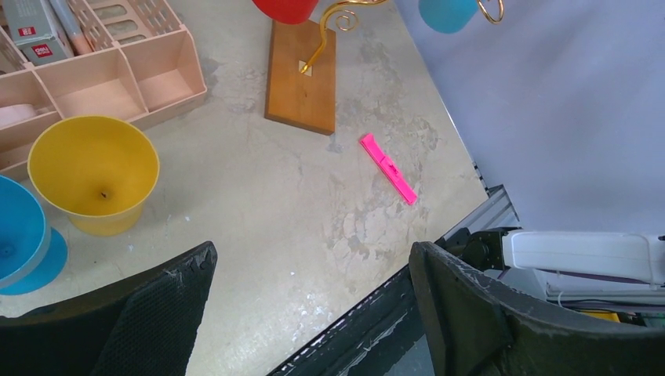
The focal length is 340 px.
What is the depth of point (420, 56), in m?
0.798
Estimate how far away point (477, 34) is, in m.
0.726
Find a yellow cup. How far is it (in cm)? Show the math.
Pixel: (93, 160)
Edges: (60, 209), (134, 127)
Span in the image = sqrt((134 - 60)^2 + (209 - 127)^2) = 110 px
True span ≈ 9.5 cm
Distance = focal length * true span / span in the image = 340 * 9.5 / 110 = 29.4 cm
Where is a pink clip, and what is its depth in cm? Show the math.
Pixel: (382, 160)
Edges: (364, 136), (414, 202)
Span in the image = sqrt((414 - 364)^2 + (202 - 136)^2) = 83 px
True span ≈ 15.9 cm
Distance = focal length * true span / span in the image = 340 * 15.9 / 83 = 65.1 cm
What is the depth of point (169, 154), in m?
0.446
